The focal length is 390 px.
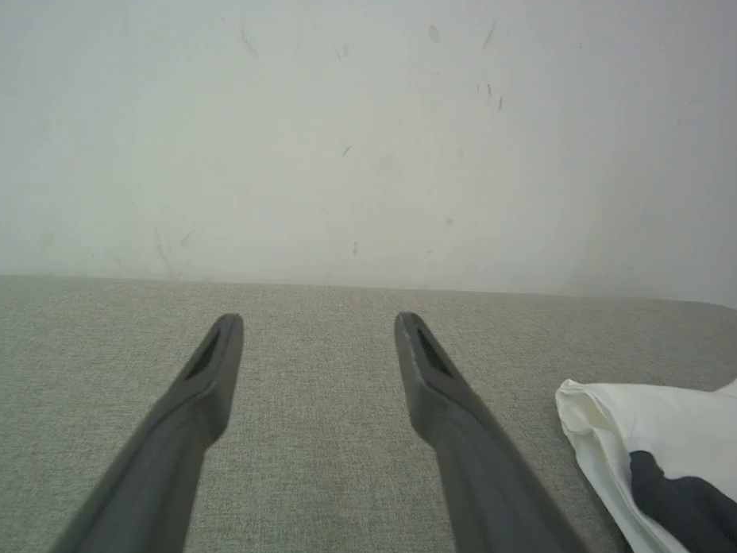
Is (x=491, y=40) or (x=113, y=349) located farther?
(x=491, y=40)

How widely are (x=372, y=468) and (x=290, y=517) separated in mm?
51

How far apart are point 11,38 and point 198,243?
293mm

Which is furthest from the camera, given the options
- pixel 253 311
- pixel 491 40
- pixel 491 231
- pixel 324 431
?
pixel 491 231

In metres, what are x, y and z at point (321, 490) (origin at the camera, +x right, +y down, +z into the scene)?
(-0.024, 0.109, 0.199)

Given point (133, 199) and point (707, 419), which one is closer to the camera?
point (707, 419)

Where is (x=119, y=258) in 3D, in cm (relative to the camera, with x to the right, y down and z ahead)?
(-34.1, -2.4, 50.3)

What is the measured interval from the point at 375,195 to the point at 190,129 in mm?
238

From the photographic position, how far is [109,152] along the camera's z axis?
1.405 ft

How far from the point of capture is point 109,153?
0.43 meters

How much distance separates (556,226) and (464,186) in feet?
0.53

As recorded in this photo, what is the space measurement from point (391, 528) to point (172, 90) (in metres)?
0.45

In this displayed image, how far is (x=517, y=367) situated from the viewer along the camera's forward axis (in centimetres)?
31.4

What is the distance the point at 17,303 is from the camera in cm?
31.1

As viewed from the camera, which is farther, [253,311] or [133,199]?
[133,199]

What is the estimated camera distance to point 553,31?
0.44 m

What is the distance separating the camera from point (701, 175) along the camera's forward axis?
0.58 meters

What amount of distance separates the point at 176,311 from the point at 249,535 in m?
0.22

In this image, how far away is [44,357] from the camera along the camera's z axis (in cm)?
25.3

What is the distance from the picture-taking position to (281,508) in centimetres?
18.7

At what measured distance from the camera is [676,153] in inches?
21.70

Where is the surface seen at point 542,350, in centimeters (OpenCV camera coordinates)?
(14.5, 6.2, 34.2)

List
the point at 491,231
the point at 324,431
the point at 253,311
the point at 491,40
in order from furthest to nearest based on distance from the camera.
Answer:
the point at 491,231 → the point at 491,40 → the point at 253,311 → the point at 324,431
